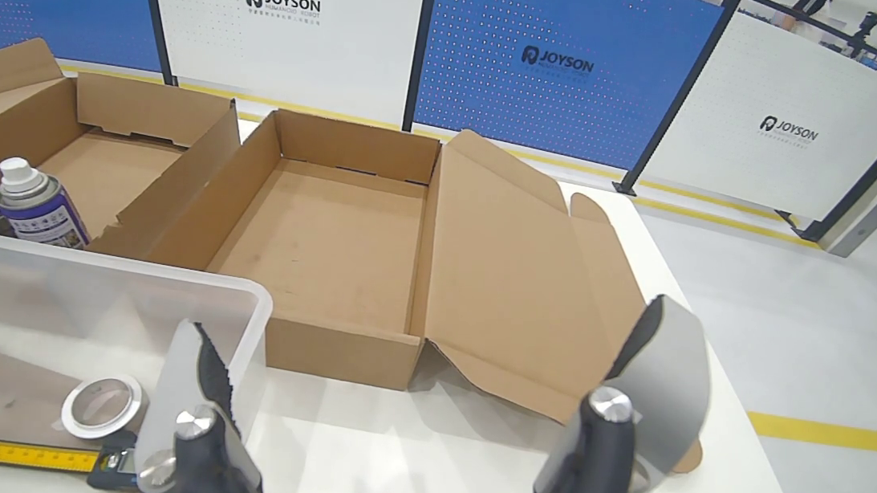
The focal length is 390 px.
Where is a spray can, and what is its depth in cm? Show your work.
Location: (38, 207)
Edge pixels: (11, 224), (65, 190)
Size in pixels = sqrt((65 - 11)^2 + (224 - 190)^2) = 64 px
Physical size: about 4.4 cm
Distance from the camera = focal length * physical size / size in pixels = 390 * 4.4 / 64 = 26.8 cm
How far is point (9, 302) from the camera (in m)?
0.266
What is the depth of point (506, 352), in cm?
29.5
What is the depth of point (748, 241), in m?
2.241
